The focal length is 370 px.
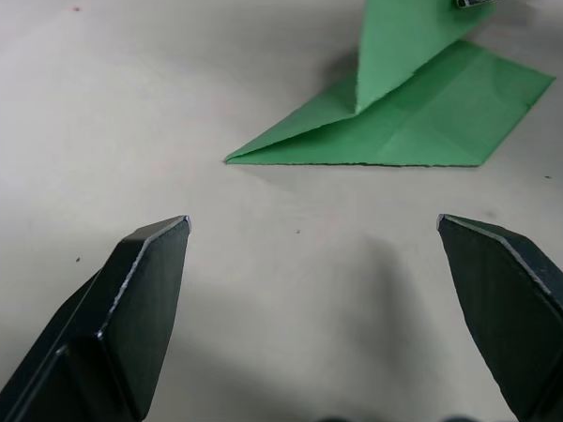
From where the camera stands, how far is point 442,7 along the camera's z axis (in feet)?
0.53

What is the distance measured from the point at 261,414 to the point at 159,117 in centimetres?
12.1

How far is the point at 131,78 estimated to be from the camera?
0.563 ft

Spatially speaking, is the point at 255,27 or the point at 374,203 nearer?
the point at 374,203

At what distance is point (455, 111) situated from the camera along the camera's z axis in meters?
0.16

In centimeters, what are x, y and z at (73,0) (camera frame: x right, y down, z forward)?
(-11.9, -12.1, 20.8)

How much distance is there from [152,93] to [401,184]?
11.5 cm

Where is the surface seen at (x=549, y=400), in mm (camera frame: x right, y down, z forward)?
(45, 32, 61)

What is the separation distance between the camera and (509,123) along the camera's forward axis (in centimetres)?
16.1

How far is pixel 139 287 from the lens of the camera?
6.8 centimetres

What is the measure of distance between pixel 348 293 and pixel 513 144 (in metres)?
0.10

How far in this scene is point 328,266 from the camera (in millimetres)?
122

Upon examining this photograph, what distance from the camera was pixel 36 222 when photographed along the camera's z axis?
0.13 meters

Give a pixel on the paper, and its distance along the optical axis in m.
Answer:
(408, 112), 0.163 m

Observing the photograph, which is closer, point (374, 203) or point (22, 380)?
point (22, 380)

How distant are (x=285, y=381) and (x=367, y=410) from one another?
0.02 m

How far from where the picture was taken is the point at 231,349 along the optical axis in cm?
10.6

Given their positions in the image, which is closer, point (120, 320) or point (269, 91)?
point (120, 320)
